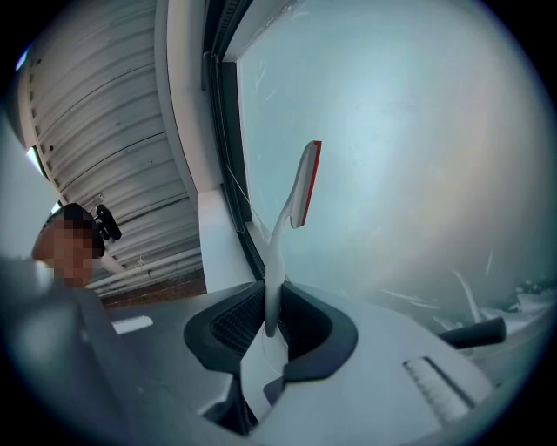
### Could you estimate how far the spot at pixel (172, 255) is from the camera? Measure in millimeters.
The depth is 1373 mm.

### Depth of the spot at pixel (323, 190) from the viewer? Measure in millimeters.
It's about 178 mm away.

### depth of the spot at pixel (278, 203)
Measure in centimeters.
Depth: 35.3 cm.

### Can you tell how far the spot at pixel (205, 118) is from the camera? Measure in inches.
31.3 in or so.

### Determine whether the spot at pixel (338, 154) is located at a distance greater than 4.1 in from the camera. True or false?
True

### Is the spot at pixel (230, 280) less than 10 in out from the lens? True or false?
False

